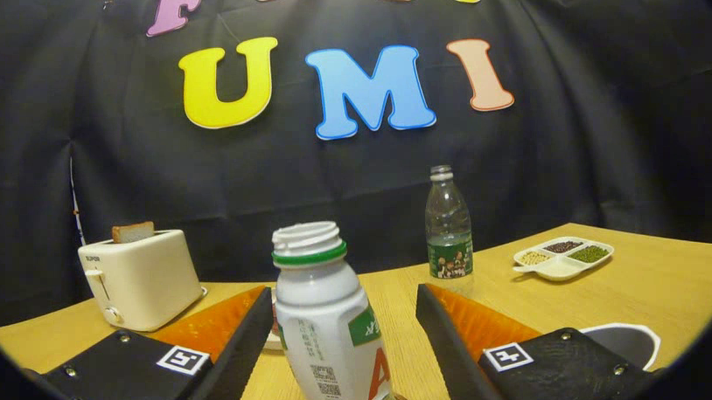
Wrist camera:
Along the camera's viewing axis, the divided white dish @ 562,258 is 37.0 cm out.
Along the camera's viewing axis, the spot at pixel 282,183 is 67.5 cm out.
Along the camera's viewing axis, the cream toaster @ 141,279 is 31.2 cm out.
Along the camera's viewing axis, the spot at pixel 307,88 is 66.3 cm out.
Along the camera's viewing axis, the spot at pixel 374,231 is 70.0 cm out.
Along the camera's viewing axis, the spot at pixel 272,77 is 65.4 cm out.
